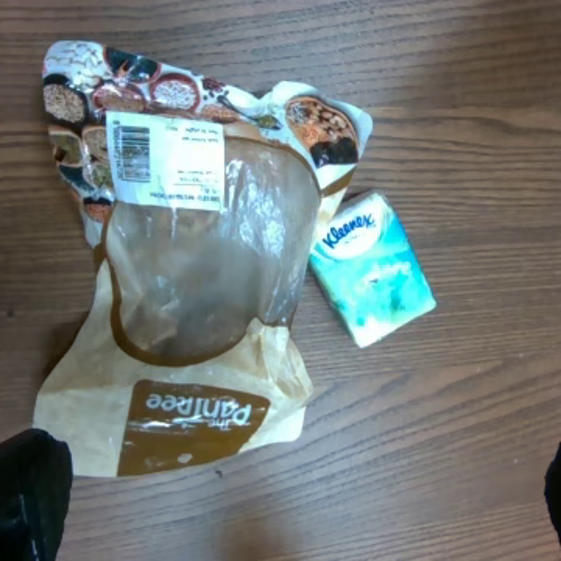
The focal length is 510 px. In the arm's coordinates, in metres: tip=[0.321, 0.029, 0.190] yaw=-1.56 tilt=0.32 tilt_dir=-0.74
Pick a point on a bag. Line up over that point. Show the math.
Bag: pixel (206, 170)
Where the gripper would land: (231, 280)
Error right in the picture ≈ -0.010 m
Error up in the picture ≈ 0.051 m
Picture right, in the arm's axes = (cos(yaw), sin(yaw)) = (cos(-1.56), sin(-1.56)) = (0.011, -1.000)
Picture up, in the arm's axes = (-sin(yaw), cos(yaw)) = (1.000, 0.011)
Move = error right * picture right + error up * picture up = -0.010 * (0.011, -1.000) + 0.051 * (1.000, 0.011) = (0.051, 0.011) m
Goal = tip + move = (0.321, 0.029) + (0.051, 0.011) = (0.372, 0.040) m
Length of the move = sqrt(0.051^2 + 0.011^2) = 0.052 m
Already lined up (within 0.02 m)? 0.052 >= 0.02, so no
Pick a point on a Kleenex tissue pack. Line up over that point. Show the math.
Kleenex tissue pack: pixel (362, 259)
Where the gripper would land: (231, 280)
Error right in the picture ≈ 0.072 m
Error up in the picture ≈ 0.005 m
Picture right, in the arm's axes = (cos(yaw), sin(yaw)) = (cos(-1.56), sin(-1.56)) = (0.011, -1.000)
Picture up, in the arm's axes = (-sin(yaw), cos(yaw)) = (1.000, 0.011)
Move = error right * picture right + error up * picture up = 0.072 * (0.011, -1.000) + 0.005 * (1.000, 0.011) = (0.006, -0.072) m
Goal = tip + move = (0.321, 0.029) + (0.006, -0.072) = (0.327, -0.043) m
Length of the move = sqrt(0.006^2 + (-0.072)^2) = 0.072 m
Already lined up (within 0.02 m)? 0.072 >= 0.02, so no
